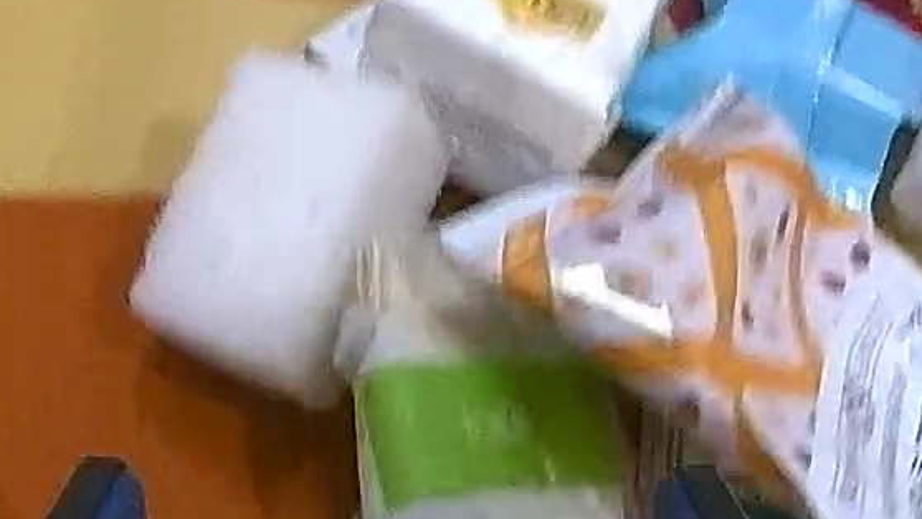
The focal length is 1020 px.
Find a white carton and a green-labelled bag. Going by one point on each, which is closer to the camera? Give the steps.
White carton: pixel (544, 4), depth ≈ 19.7 cm
Green-labelled bag: pixel (494, 499), depth ≈ 15.2 cm
Depths: 15.2 < 19.7
Closer to the camera: green-labelled bag
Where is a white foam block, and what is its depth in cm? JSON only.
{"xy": [280, 219], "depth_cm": 18.0}
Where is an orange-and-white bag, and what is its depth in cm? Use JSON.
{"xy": [825, 367], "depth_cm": 18.0}
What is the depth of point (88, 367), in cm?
19.4
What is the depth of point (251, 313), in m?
0.175
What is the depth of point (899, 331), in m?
0.197
